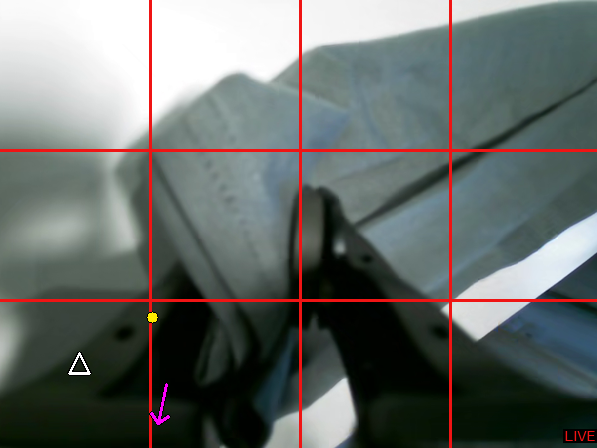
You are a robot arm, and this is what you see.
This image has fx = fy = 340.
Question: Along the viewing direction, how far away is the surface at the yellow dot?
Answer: I'd say 0.070 meters.

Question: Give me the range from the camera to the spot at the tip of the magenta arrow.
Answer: Maybe 0.040 meters.

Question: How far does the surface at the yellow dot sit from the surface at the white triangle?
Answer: Just about 0.016 meters.

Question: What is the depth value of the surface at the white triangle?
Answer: Looks like 0.056 meters.

